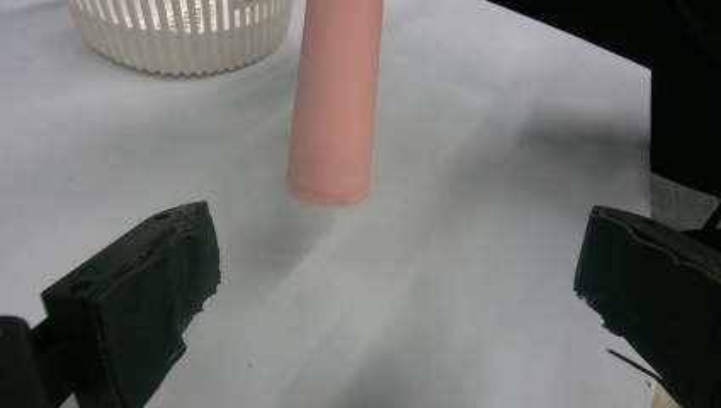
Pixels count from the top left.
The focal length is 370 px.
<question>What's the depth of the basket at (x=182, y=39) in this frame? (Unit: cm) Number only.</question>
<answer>22.0</answer>
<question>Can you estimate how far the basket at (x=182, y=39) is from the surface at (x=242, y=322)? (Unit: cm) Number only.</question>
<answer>17.4</answer>
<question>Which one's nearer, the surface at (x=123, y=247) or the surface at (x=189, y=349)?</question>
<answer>surface at (x=123, y=247)</answer>
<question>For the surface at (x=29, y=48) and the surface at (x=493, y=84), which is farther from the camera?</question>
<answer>surface at (x=493, y=84)</answer>
